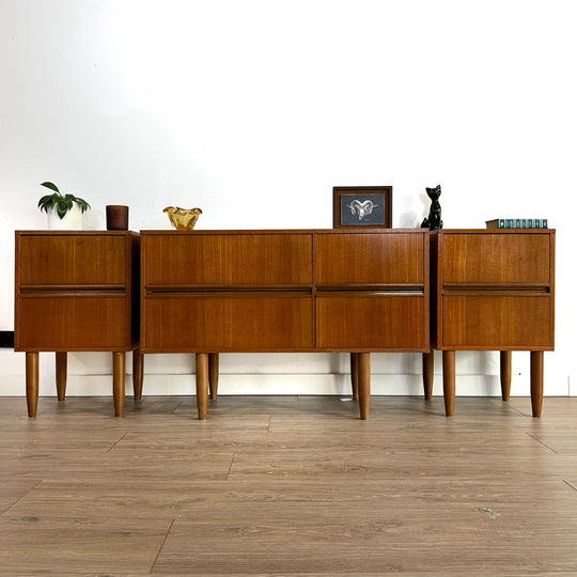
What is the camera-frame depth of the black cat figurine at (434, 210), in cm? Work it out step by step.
Opposite edges: (432, 187), (431, 231)
Actual span across the line of sight ~ 20.1 cm
Span in the image = sqrt((432 - 431)**2 + (231 - 187)**2) = 44 px
Focal length ~ 590 px
Depth = focal length * actual span / span in the image = 590 * 20.1 / 44 = 269.5 cm
